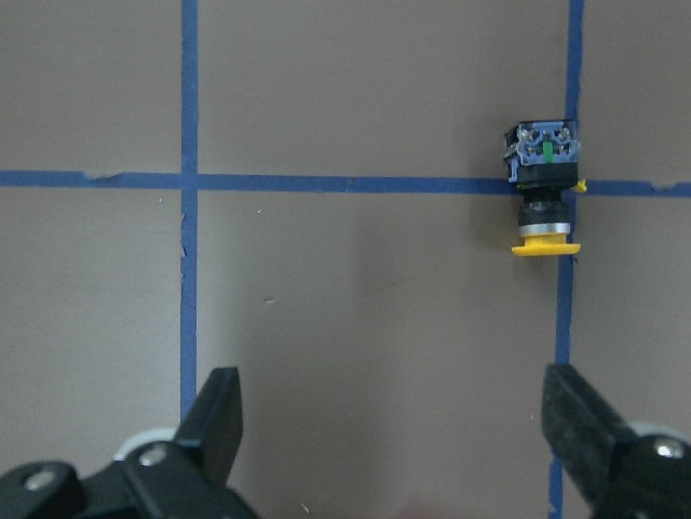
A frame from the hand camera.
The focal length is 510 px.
As shown by the wrist cam, the gripper reaches the button seen at (x=546, y=196) in aim by moving up.
The photo places the button seen at (x=546, y=196) at a depth of 282 millimeters.
